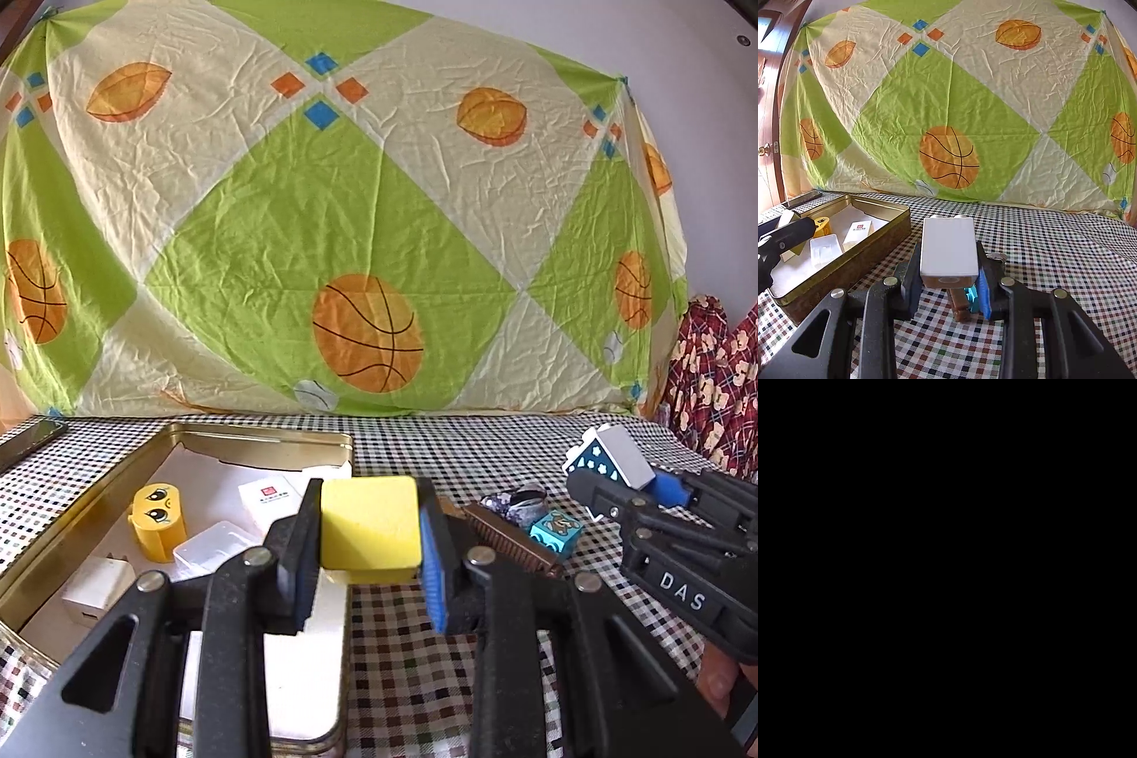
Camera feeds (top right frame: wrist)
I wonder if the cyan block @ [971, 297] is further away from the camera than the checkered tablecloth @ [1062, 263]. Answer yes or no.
no
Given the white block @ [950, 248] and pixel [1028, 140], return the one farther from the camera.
pixel [1028, 140]
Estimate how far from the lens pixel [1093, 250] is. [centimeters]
about 26.0 cm
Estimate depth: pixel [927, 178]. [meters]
about 0.474 m
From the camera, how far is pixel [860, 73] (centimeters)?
about 41.0 cm
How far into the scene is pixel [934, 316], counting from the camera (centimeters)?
about 16.2 cm
